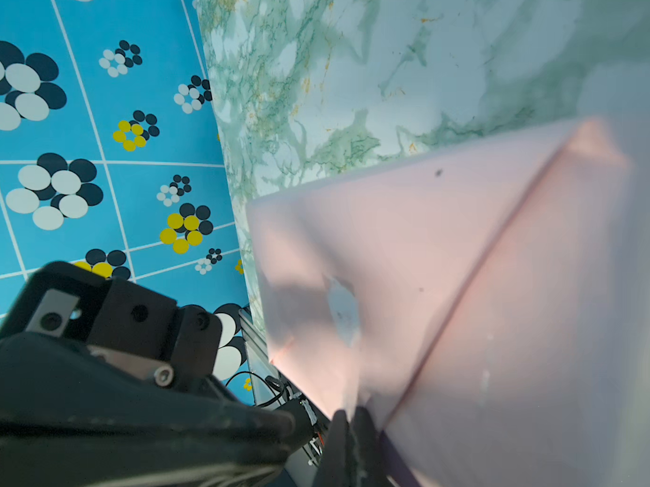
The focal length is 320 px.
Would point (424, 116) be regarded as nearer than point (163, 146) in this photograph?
Yes

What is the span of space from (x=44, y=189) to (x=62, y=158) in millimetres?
52

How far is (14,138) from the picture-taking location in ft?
1.628

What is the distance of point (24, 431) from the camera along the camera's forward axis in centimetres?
7.9

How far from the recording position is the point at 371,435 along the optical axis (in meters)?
0.079

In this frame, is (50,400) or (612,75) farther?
(612,75)

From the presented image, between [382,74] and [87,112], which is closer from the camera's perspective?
[382,74]

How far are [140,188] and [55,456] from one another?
59.9 centimetres

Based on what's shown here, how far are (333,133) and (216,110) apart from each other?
13.33 inches

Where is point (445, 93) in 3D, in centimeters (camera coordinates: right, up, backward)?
(7.3, 8.4, -18.4)

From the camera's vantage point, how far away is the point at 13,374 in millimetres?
86

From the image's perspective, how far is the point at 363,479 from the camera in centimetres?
6.6

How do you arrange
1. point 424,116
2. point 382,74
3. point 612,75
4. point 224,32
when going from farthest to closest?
point 224,32 > point 382,74 > point 424,116 > point 612,75

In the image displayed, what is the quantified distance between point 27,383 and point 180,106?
0.610 m

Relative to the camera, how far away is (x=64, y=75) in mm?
511

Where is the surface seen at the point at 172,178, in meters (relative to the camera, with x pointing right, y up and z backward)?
(-0.281, 0.114, -0.613)

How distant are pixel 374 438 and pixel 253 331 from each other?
62.5cm

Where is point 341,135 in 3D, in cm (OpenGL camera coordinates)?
(1.7, 8.9, -27.5)

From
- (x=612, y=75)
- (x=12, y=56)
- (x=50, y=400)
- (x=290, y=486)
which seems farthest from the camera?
(x=290, y=486)

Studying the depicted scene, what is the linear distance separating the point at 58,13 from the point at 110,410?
0.647 meters

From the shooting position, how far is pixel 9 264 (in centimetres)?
51.8

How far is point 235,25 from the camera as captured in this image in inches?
15.97

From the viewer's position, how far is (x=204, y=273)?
677 mm
